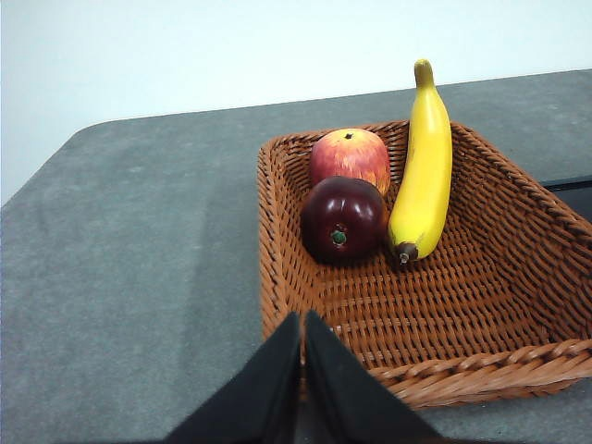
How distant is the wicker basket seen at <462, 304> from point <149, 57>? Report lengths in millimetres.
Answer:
584
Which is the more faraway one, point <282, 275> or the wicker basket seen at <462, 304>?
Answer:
wicker basket seen at <462, 304>
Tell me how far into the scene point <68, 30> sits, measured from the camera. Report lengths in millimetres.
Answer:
609
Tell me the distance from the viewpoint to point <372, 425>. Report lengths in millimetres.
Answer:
69
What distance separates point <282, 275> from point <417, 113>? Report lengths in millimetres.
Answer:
220
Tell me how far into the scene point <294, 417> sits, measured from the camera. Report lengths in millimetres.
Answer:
109
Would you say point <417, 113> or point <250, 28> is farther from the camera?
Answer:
point <250, 28>
